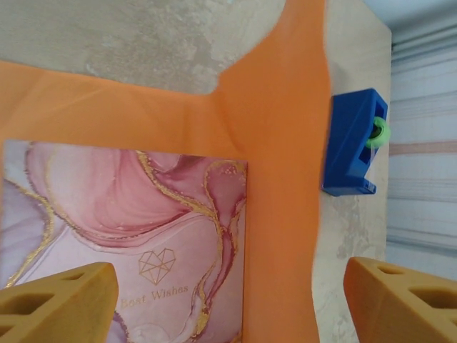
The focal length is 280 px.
**Viewing the camera frame through a mirror by mistake, on which side of the gripper would the green roll seem to be, left or right?**
Left.

**The green roll never gets reached by a sideways scan starting at the image centre if the scan goes which way, left or right?**
Left.

**Looking at a transparency of this image from its reverse side, is the orange paper at pixel (129,117) to the left or right?**
Right.

